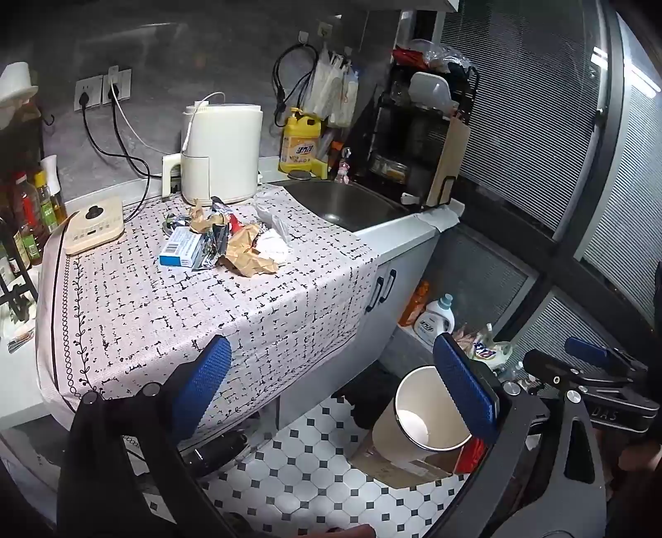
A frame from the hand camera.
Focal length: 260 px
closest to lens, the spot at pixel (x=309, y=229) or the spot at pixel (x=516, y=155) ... the spot at pixel (x=309, y=229)
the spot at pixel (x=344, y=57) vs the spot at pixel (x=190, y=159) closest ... the spot at pixel (x=190, y=159)
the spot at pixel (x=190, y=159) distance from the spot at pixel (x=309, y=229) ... 337 mm
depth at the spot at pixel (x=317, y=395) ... 932 mm
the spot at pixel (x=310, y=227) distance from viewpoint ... 575 mm
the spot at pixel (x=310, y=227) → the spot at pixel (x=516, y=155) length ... 794 mm
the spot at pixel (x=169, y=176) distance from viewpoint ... 535 mm
